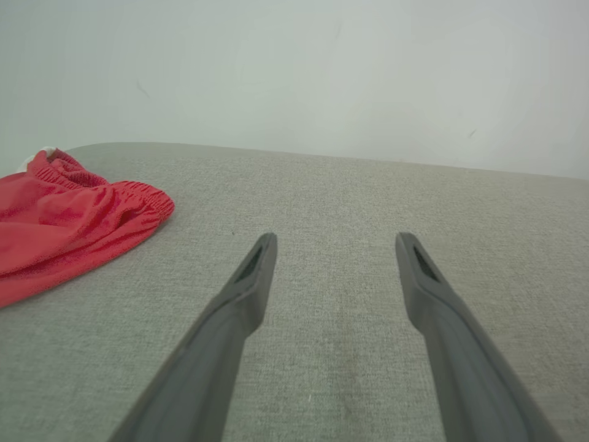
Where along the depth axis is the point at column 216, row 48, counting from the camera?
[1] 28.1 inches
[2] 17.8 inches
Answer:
2
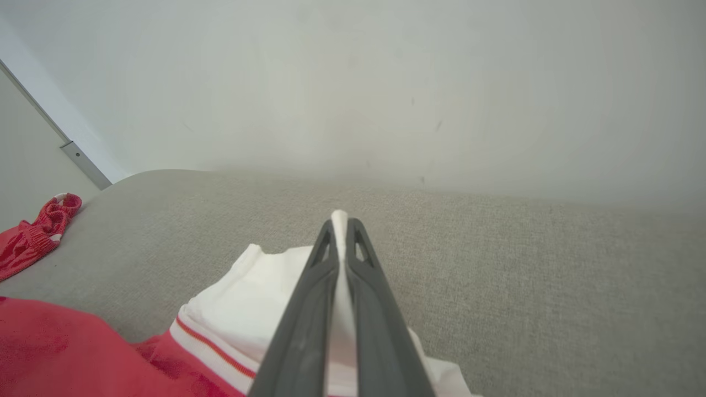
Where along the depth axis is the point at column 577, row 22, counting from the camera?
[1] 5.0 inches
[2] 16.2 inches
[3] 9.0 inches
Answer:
3
